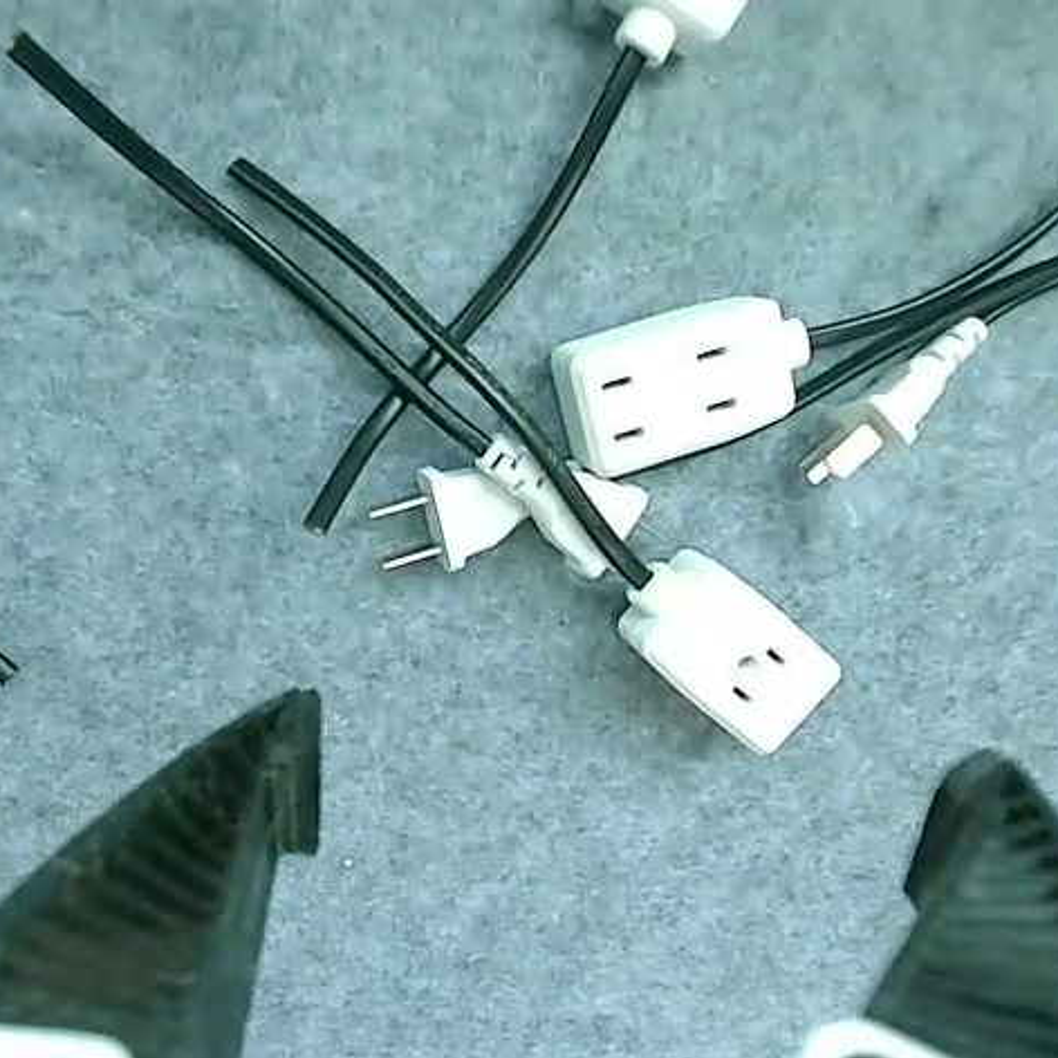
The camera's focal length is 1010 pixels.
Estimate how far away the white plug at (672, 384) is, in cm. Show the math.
Real size ≈ 5.6 cm
Endpoints: (562, 418), (807, 344)
Size in pixels = √((807 − 562)² + (418 − 344)²) = 256 px
Distance from the camera = focal length × real size / size in pixels = 1010 × 5.6 / 256 = 22.1 cm
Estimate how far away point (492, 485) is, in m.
0.236
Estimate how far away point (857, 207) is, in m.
0.239
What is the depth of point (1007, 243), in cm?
24.5
